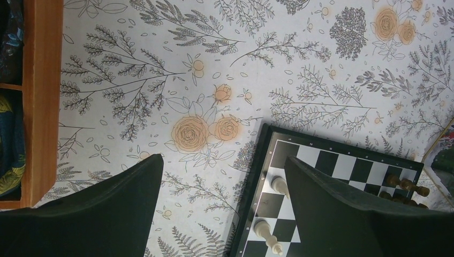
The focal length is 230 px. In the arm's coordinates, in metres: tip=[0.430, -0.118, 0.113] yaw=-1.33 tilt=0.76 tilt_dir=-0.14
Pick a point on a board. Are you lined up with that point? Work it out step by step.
Board: at (360, 166)
Spot straight below the gripper: (193, 131)
Offset right in the image ≈ 0.222 m
Offset up in the image ≈ -0.057 m
Image right, in the arm's axes = (cos(yaw), sin(yaw)) = (cos(-1.33), sin(-1.33)) = (0.238, -0.971)
Image up, in the arm's axes = (-sin(yaw), cos(yaw)) = (0.971, 0.238)
Move = offset right × image right + offset up × image up = 0.222 × (0.238, -0.971) + (-0.057) × (0.971, 0.238) = (-0.003, -0.229) m
Goal = tip + move = (0.430, -0.118) + (-0.003, -0.229) = (0.427, -0.347) m
Distance to move = √((-0.003)² + (-0.229)²) = 0.229 m
Lined up (within 0.02 m)? 0.229 ≥ 0.02, so no
